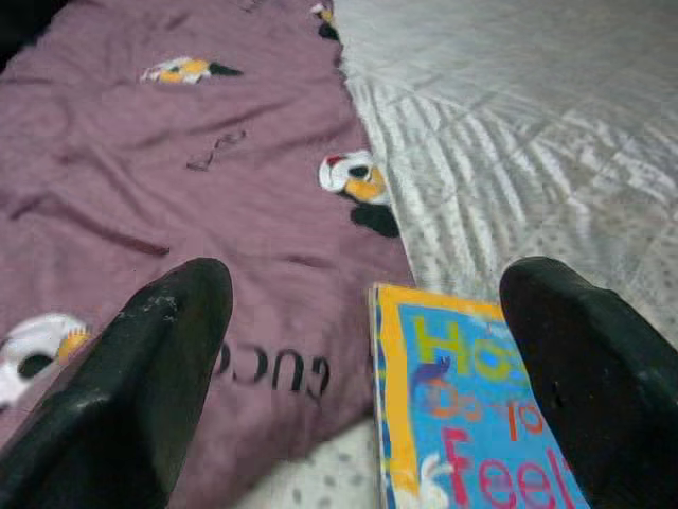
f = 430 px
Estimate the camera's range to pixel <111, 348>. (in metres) about 0.061 metres
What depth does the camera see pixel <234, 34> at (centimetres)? about 68.7 centimetres
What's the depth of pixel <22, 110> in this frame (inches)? about 19.3 inches
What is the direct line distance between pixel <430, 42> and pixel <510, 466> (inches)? about 29.6 inches
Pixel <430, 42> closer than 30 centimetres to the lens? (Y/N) N
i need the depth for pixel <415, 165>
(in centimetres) about 50.5 centimetres
